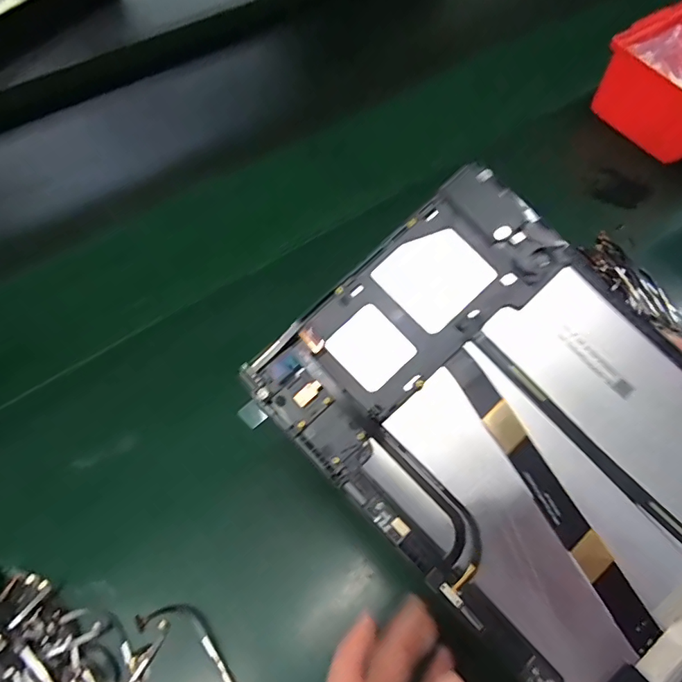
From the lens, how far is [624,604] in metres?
0.175

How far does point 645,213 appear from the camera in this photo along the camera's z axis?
404 millimetres

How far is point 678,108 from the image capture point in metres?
0.392

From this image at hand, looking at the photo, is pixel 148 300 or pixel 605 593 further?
pixel 148 300

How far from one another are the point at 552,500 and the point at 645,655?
0.232 ft

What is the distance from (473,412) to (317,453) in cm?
7.1

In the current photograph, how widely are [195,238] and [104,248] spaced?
0.082 meters

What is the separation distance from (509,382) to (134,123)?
89.4cm

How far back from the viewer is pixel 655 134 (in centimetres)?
42.0

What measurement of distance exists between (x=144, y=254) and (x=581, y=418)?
0.439 meters

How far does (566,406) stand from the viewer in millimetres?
200

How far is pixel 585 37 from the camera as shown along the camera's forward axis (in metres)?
0.934

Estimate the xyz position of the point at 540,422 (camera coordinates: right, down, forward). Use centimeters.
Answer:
(8.9, 3.7, 20.1)

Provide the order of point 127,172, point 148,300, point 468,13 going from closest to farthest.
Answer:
point 148,300
point 127,172
point 468,13

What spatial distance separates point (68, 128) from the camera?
0.826m

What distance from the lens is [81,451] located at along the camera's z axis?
16.68 inches

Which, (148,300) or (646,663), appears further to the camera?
(148,300)

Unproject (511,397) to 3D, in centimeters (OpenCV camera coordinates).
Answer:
(7.7, 2.6, 20.5)

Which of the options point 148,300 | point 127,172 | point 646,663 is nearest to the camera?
point 646,663

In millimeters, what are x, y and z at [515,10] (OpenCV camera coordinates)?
(344, -638, 955)

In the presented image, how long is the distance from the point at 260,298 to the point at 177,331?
3.54 inches

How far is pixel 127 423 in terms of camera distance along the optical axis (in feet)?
1.507

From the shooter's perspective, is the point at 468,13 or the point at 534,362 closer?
the point at 534,362
